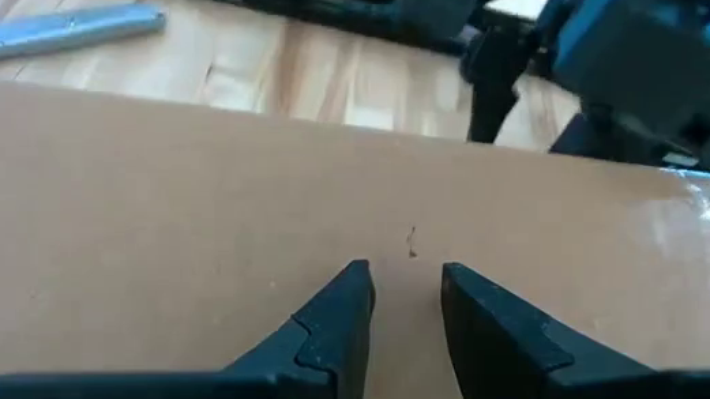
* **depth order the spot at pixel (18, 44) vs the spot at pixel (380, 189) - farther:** spot at pixel (18, 44)
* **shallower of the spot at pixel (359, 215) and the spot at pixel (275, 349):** spot at pixel (275, 349)
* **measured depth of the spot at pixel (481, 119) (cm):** 22
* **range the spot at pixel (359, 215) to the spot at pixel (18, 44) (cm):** 39
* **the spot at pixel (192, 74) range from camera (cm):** 41
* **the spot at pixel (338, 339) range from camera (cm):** 7
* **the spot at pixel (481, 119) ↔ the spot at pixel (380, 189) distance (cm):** 11
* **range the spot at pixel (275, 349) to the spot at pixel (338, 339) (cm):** 1
